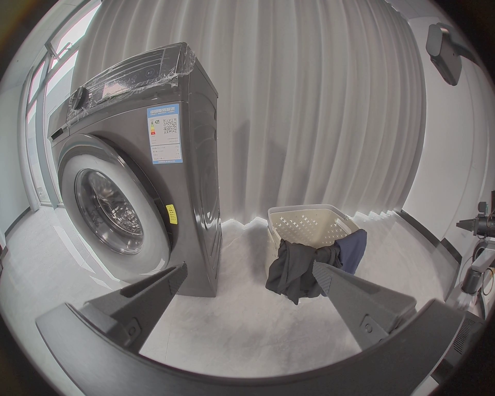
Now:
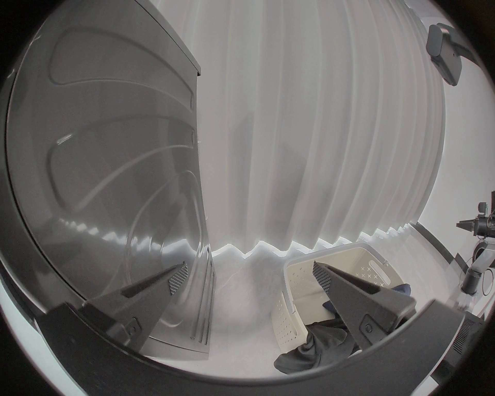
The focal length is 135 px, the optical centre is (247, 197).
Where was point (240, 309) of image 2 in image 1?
[241, 261]
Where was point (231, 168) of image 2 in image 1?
[234, 158]
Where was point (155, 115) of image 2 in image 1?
[207, 124]
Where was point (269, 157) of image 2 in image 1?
[260, 150]
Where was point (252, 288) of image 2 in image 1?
[250, 247]
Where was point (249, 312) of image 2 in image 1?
[247, 263]
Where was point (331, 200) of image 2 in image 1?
[308, 181]
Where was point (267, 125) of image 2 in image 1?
[259, 128]
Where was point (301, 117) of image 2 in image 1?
[282, 122]
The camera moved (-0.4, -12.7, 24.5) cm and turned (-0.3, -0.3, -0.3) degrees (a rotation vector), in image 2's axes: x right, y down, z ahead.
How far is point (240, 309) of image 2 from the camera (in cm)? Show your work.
Same point in image 1: (241, 261)
Lens distortion: too large to triangulate
Depth ≈ 48.3 cm
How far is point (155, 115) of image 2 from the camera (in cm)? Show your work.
Same point in image 1: (207, 124)
Lens distortion: too large to triangulate
Depth ≈ 13.3 cm
